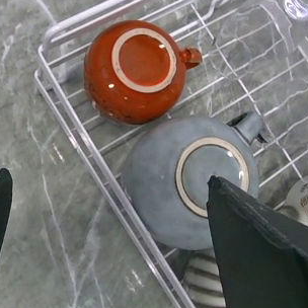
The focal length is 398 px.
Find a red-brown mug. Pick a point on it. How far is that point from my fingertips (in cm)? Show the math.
Where the fingertips would meet: at (108, 183), depth ≈ 14.9 cm
Red-brown mug: at (136, 73), depth ≈ 29.3 cm
Ahead = object depth − fingertip depth = 29.3 − 14.9 = 14.4 cm
Right of the fingertips ≈ 1.5 cm
Down from the fingertips ≈ -6.4 cm
Straight-line distance = √(ahead² + right² + down²) = √(14.4² + 1.5² + (-6.4)²) = 15.8 cm
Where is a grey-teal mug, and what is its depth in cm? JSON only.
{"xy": [192, 179], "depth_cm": 25.7}
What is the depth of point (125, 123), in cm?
31.6
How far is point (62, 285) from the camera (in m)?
0.352
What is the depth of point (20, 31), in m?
0.384
